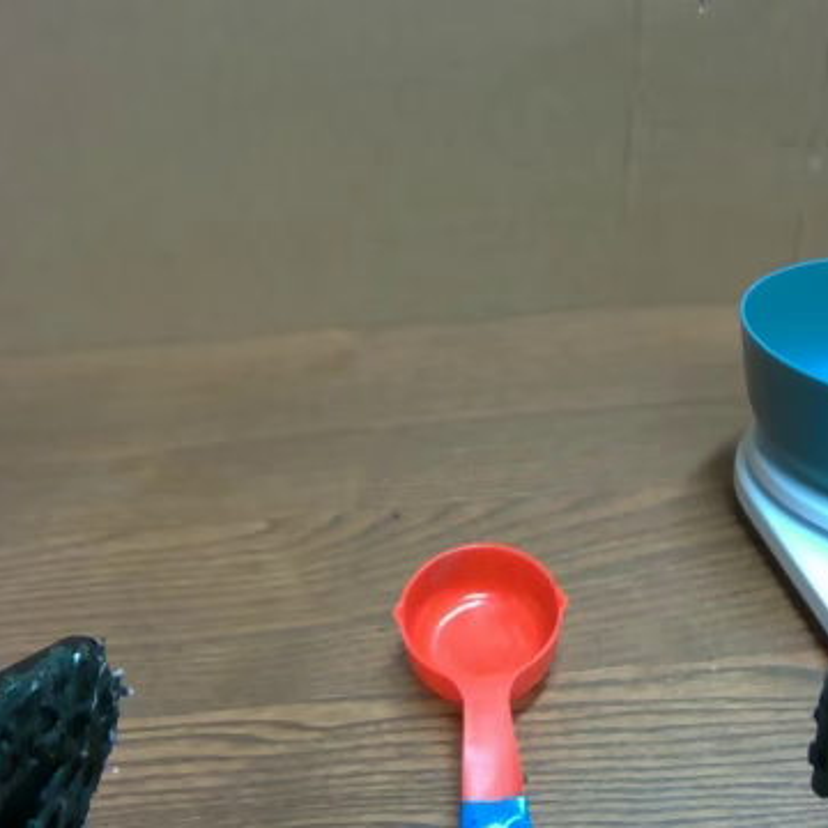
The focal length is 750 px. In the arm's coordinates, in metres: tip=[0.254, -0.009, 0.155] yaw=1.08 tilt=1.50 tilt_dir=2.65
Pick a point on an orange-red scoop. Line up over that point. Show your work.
Orange-red scoop: pixel (481, 633)
Spot straight below the gripper: below the picture
Offset right in the picture ≈ -0.004 m
Offset up in the picture ≈ 0.161 m
Picture right, in the arm's axes = (cos(yaw), sin(yaw)) = (cos(1.08), sin(1.08)) = (0.471, 0.882)
Picture up, in the arm's axes = (-sin(yaw), cos(yaw)) = (-0.882, 0.471)
Move = offset right × picture right + offset up × picture up = -0.004 × (0.471, 0.882) + 0.161 × (-0.882, 0.471) = (-0.144, 0.072) m
Target = tip + move = (0.254, -0.009) + (-0.144, 0.072) = (0.110, 0.063) m
Distance to move = √((-0.144)² + 0.072²) = 0.161 m
Already lined up (within 0.02 m)? 0.161 ≥ 0.02, so no
